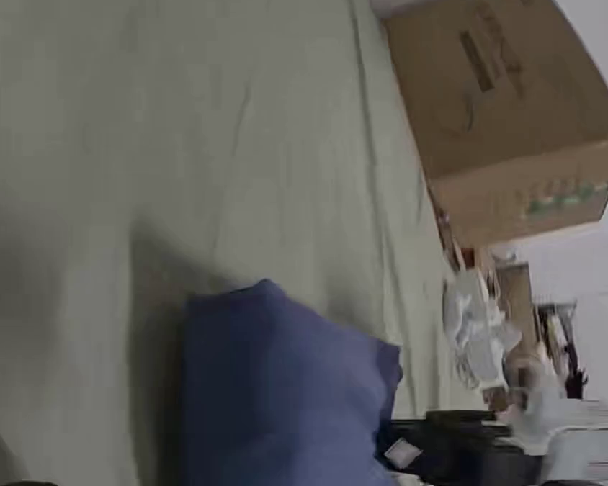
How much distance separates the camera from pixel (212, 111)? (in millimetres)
218 mm.
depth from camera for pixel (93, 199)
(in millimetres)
136 mm.
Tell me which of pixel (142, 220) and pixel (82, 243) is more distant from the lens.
Pixel (142, 220).
